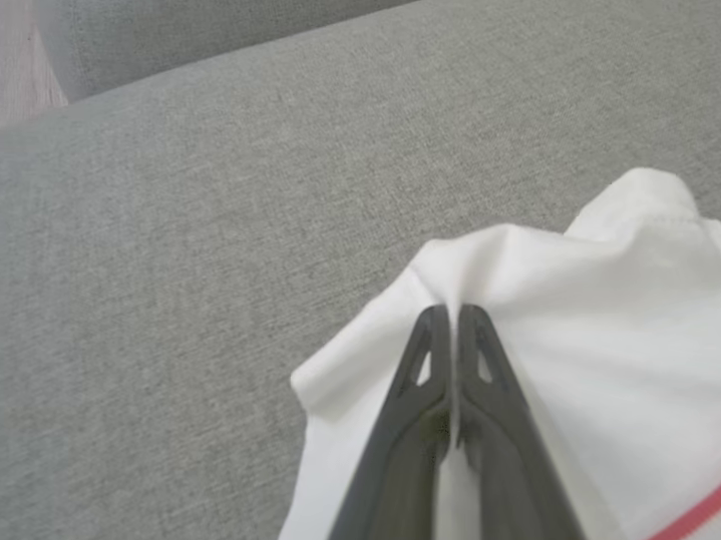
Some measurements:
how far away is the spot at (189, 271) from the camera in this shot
Approx. 14.9 cm.

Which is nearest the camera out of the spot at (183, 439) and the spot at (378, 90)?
The spot at (183, 439).

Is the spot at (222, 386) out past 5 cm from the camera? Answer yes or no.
Yes.

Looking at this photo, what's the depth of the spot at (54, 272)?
Approx. 15.9 cm.

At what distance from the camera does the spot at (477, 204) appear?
Approx. 14.2 cm.

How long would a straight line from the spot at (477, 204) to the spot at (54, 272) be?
Approx. 12.6 cm.

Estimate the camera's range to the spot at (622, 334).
Approx. 10.6 cm.

